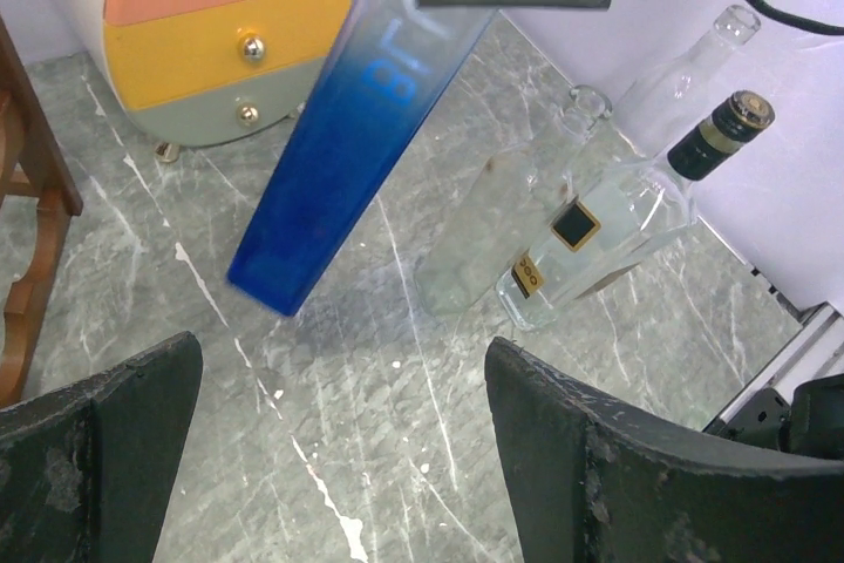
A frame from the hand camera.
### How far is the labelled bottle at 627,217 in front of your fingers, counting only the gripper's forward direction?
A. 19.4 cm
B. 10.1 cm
A. 19.4 cm

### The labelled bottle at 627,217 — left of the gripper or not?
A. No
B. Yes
A. No

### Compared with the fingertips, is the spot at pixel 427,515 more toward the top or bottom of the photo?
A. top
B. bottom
B. bottom

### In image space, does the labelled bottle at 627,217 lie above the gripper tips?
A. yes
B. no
A. yes

